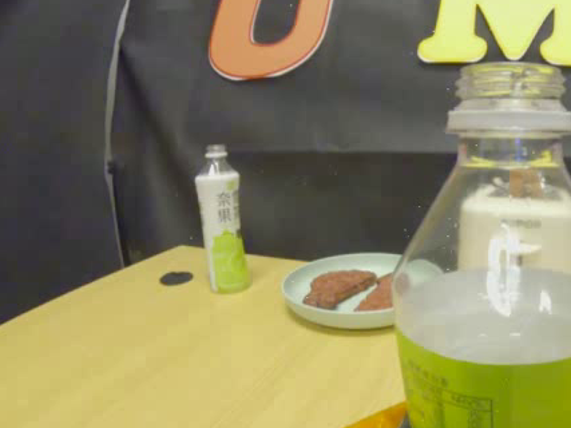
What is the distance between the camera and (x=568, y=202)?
0.292 ft

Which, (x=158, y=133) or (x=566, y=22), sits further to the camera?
(x=158, y=133)

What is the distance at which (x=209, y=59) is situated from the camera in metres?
0.843

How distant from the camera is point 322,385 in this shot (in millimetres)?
341

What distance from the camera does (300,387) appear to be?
343 millimetres

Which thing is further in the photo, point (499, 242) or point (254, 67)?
point (254, 67)

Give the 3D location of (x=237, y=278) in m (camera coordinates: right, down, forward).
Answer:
(-0.073, 0.099, 0.605)

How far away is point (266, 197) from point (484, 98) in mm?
696

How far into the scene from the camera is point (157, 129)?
91.5 cm

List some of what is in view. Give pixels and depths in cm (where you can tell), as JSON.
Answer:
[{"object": "pale wooden worktop", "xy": [100, 403]}, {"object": "green label", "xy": [507, 376], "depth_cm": 8.0}, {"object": "white cup", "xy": [522, 229], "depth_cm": 8.9}, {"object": "small white-and-green bottle", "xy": [222, 222], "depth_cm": 58.7}]

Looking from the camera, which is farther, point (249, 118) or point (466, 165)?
point (249, 118)

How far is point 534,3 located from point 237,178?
0.542 meters

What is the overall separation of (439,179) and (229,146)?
16.11 inches

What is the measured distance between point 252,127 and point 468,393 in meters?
0.750

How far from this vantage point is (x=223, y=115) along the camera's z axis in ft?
2.708

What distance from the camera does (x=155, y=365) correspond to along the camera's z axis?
40.4 centimetres

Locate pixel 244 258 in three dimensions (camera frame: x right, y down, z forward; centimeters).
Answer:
(-6.3, 7.0, 62.0)

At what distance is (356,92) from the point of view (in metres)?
0.686
